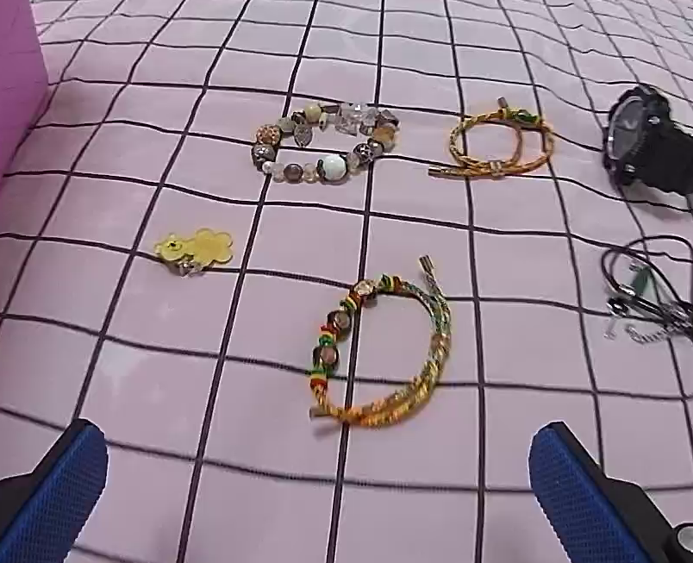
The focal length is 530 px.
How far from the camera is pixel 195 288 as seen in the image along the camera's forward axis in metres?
0.20

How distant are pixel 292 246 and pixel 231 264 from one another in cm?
2.7

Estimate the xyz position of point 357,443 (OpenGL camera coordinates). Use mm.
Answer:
(4, -55, -173)

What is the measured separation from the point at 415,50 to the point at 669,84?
205 millimetres

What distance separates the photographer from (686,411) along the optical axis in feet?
0.60

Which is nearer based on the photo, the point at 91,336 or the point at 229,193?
the point at 91,336

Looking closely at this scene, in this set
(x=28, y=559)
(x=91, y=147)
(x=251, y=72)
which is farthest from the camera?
(x=251, y=72)

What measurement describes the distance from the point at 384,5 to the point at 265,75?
12.9 cm

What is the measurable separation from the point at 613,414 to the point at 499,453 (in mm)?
52

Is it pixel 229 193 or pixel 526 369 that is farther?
pixel 229 193

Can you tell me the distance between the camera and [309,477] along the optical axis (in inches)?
6.52

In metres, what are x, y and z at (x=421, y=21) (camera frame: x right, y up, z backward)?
(0.054, 0.181, -0.335)

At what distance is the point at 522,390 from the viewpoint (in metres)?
0.19

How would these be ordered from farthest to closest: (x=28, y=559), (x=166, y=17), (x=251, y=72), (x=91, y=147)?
1. (x=166, y=17)
2. (x=251, y=72)
3. (x=91, y=147)
4. (x=28, y=559)

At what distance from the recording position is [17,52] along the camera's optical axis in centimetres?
21.3

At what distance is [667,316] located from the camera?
210 millimetres

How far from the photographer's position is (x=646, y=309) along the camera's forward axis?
0.698ft

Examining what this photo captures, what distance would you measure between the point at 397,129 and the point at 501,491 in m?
0.18

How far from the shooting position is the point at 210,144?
0.813ft

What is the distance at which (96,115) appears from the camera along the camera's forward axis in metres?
0.25

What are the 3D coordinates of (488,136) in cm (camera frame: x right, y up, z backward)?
(7.7, 7.7, -27.0)

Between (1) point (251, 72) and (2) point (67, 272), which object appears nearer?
(2) point (67, 272)

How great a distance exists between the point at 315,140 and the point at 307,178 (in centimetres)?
2.6
